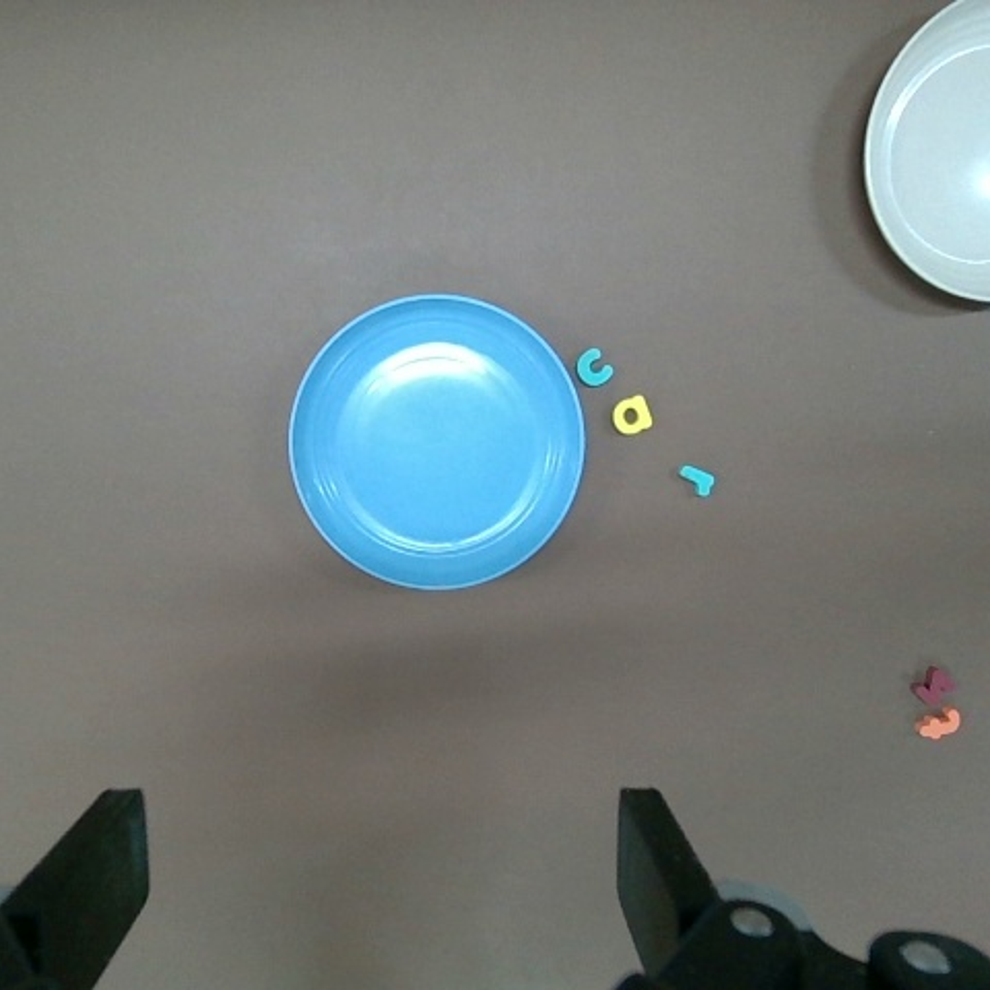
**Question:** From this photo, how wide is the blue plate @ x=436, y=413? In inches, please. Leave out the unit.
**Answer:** 7.7

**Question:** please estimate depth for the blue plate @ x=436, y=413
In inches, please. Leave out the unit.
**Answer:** 21.7

